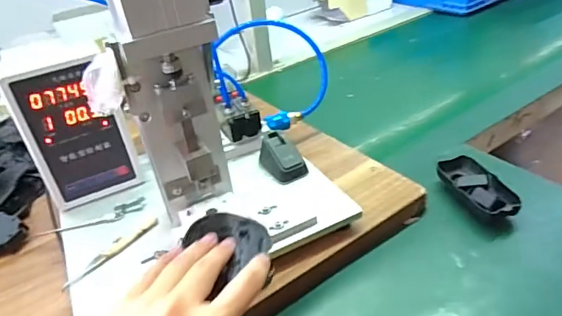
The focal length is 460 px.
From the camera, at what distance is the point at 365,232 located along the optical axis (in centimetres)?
51.1

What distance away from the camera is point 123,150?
56.9 centimetres

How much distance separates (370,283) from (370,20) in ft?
3.031

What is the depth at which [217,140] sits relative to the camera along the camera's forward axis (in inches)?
18.31

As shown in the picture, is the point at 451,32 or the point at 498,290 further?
the point at 451,32

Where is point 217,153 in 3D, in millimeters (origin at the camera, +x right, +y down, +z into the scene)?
(-65, -4, 468)

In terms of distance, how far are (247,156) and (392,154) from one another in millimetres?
234

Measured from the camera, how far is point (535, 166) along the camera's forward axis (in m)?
1.242

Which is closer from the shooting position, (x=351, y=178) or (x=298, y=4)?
(x=351, y=178)

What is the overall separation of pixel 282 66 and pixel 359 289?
642 millimetres

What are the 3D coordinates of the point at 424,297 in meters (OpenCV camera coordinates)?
(0.143, 0.140, 0.459)

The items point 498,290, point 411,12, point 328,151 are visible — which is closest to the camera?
point 498,290

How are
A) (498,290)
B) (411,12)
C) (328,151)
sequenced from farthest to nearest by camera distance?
(411,12) > (328,151) > (498,290)

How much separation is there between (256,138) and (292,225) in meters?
0.178

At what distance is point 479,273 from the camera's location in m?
0.481

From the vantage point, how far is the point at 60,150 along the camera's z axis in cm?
53.1

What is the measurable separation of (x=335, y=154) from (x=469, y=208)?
18.5 cm

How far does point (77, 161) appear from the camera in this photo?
1.802ft

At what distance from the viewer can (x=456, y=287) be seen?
46.6 centimetres

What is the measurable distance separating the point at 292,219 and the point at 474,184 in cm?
22.6

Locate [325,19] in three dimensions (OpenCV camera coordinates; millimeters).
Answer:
(119, -372, 1230)

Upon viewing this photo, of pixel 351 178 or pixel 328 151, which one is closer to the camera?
pixel 351 178

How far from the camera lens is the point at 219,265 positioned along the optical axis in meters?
0.335
